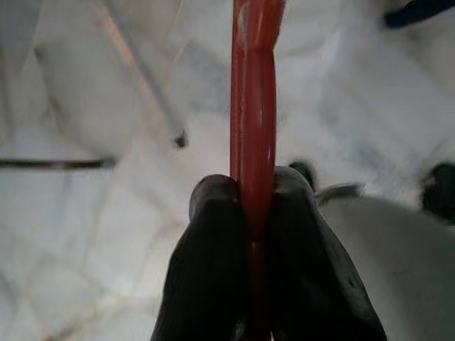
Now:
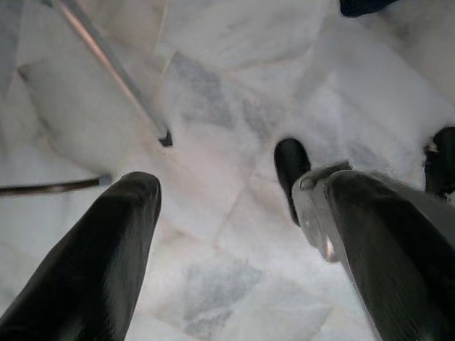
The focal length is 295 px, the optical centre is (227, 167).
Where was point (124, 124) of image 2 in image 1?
[133, 109]
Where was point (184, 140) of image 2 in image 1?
[191, 130]
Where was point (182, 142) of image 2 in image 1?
[189, 132]
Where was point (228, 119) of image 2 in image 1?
hidden
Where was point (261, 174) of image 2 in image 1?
hidden
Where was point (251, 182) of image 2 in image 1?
hidden
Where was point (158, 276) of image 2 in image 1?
[152, 268]
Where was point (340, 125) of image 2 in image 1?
[350, 124]
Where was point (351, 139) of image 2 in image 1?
[361, 138]
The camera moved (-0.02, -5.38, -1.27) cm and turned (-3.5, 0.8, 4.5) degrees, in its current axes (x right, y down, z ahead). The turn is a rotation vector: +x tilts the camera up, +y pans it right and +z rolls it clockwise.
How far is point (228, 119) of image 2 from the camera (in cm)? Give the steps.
Same point in image 1: hidden, so can't triangulate
Depth by eye: about 60.2 cm
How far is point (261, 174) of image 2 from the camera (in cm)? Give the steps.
Same point in image 1: hidden, so can't triangulate
Depth by eye: about 61.2 cm
